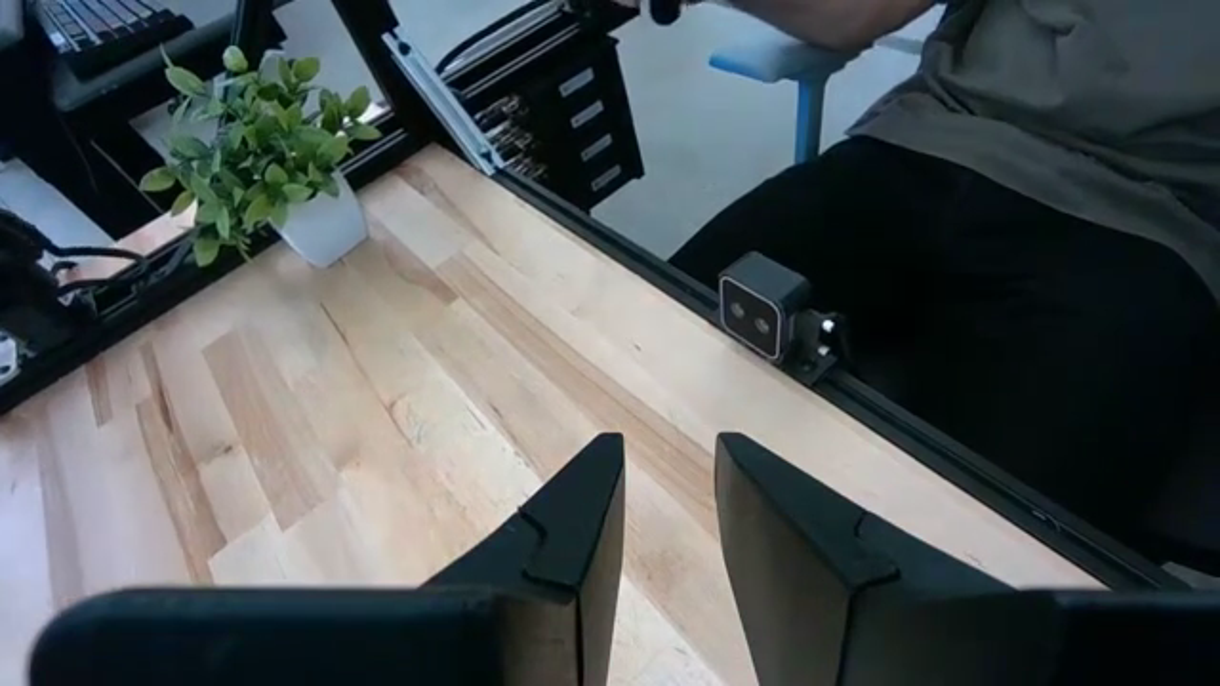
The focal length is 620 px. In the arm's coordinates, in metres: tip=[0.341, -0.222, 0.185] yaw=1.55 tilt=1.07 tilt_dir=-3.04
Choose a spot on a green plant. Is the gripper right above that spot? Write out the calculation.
Green plant: pixel (264, 168)
Going straight down, the gripper lands: below the image
Error right in the image ≈ -0.283 m
Error up in the image ≈ 0.320 m
Image right, in the arm's axes = (cos(yaw), sin(yaw)) = (cos(1.55), sin(1.55)) = (0.021, 1.000)
Image up, in the arm's axes = (-sin(yaw), cos(yaw)) = (-1.000, 0.021)
Move = error right × image right + error up × image up = -0.283 × (0.021, 1.000) + 0.320 × (-1.000, 0.021) = (-0.326, -0.276) m
Target = tip + move = (0.341, -0.222) + (-0.326, -0.276) = (0.015, -0.498) m
Length of the move = √((-0.326)² + (-0.276)²) = 0.427 m
Lined up (within 0.02 m)? 0.427 ≥ 0.02, so no
